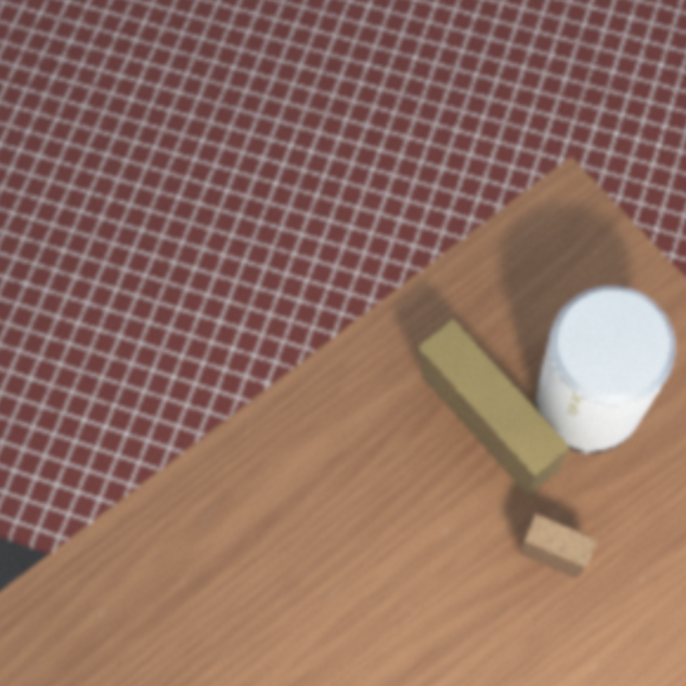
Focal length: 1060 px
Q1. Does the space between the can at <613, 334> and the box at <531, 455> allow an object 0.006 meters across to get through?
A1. yep

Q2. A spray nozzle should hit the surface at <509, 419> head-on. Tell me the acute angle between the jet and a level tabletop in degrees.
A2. 89

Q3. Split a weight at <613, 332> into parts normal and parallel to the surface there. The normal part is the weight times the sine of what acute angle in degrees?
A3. 90

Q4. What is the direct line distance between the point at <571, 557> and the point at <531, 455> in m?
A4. 0.061

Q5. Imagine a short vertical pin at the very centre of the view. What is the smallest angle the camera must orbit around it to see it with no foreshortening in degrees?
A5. 70

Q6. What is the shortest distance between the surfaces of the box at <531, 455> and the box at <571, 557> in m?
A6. 0.020

